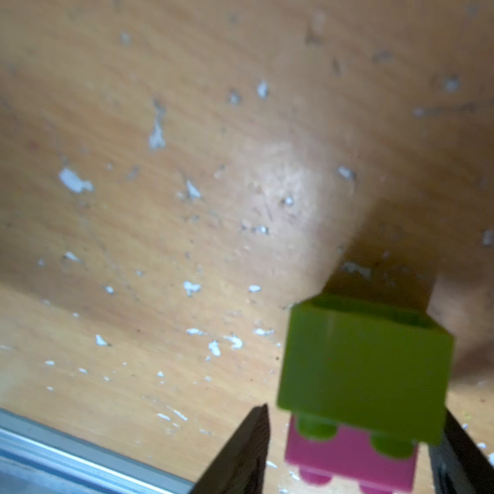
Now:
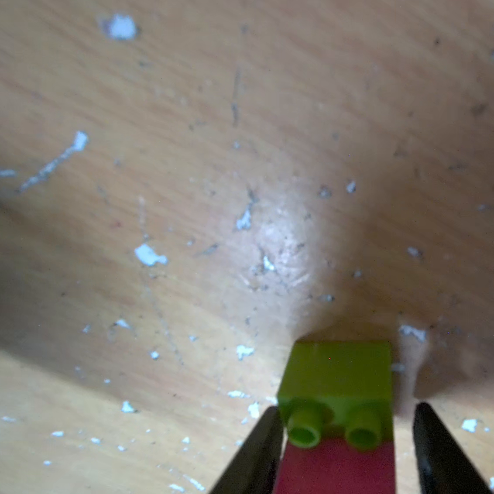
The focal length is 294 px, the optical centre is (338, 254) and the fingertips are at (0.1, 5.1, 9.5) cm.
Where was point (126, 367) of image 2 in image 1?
[87, 301]
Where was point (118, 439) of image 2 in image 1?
[101, 370]
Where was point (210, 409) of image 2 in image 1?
[174, 345]
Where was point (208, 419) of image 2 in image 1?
[175, 355]
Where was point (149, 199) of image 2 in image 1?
[54, 113]
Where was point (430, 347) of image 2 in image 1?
[378, 287]
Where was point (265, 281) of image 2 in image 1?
[194, 210]
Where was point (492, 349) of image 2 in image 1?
[446, 292]
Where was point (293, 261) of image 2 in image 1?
[217, 186]
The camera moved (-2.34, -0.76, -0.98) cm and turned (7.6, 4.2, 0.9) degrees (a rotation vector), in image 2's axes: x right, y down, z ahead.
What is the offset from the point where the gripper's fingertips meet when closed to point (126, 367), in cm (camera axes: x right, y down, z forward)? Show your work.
Match in image 1: (87, 301)
Lens distortion: small
With the camera's turn undone = (87, 301) rotated by (-7.6, -4.2, -0.9) degrees = (39, 352)
Shift in x = 39 − 126 = -87 px
Pixels from centre = 39 − 338 = -299 px
Depth = (focal length × move right − pixels from centre × move ahead) ÷ shift = (294 × (-2.34) − (-299) × (-0.98)) ÷ (-87) = (-687.96 − 293.02) ÷ (-87) = -980.98 ÷ (-87) = 11.3 cm
Right of the camera ≈ -8.2 cm
Down from the camera ≈ 4.1 cm
Offset = (right, down, depth) − fingertips = (-8.2, 4.1, 11.3) − (0.1, 5.1, 9.5) = (-8.3, -1.0, 1.8) cm
Between the fingers? no
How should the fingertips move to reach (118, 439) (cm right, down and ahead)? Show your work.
Match in image 1: (101, 370)
Lens distortion: small
With the camera's turn undone = (101, 370) rotated by (-7.6, -4.2, -0.9) degrees = (47, 433)
Shift in x = 47 − 118 = -71 px
Pixels from centre = 47 − 338 = -291 px
Depth = (focal length × move right − pixels from centre × move ahead) ÷ shift = (294 × (-2.34) − (-291) × (-0.98)) ÷ (-71) = (-687.96 − 285.18) ÷ (-71) = -973.14 ÷ (-71) = 13.7 cm
Right of the camera ≈ -10.3 cm
Down from the camera ≈ 8.1 cm
Offset = (right, down, depth) − fingertips = (-10.3, 8.1, 13.7) − (0.1, 5.1, 9.5) = (-10.4, 3.0, 4.2) cm
Between the fingers? no
